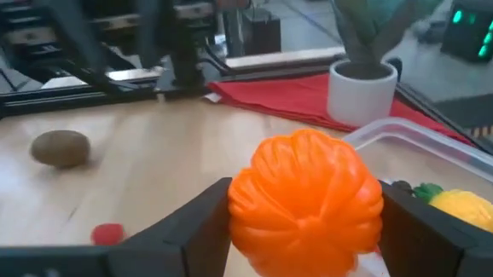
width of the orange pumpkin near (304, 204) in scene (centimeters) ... 4.5
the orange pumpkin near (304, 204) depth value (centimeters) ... 7.7
